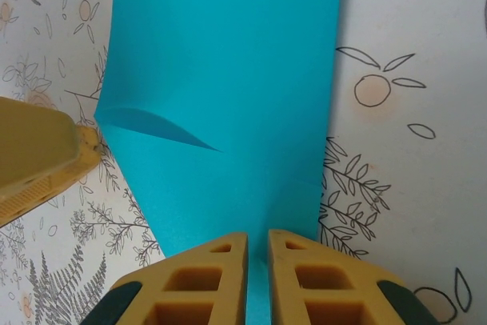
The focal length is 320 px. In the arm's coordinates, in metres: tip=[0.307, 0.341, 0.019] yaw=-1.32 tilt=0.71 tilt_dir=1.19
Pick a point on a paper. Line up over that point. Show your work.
Paper: at (224, 61)
Spot straight below the gripper: (263, 244)
Error right in the picture ≈ -0.013 m
Error up in the picture ≈ 0.056 m
Picture right, in the arm's axes = (cos(yaw), sin(yaw)) = (cos(-1.32), sin(-1.32)) = (0.248, -0.969)
Picture up, in the arm's axes = (-sin(yaw), cos(yaw)) = (0.969, 0.248)
Move = error right × picture right + error up × picture up = -0.013 × (0.248, -0.969) + 0.056 × (0.969, 0.248) = (0.051, 0.026) m
New position = tip + move = (0.307, 0.341) + (0.051, 0.026) = (0.358, 0.367) m
Distance to move = √(0.051² + 0.026²) = 0.057 m
Lined up before the move (within 0.02 m)? 0.057 ≥ 0.02, so no
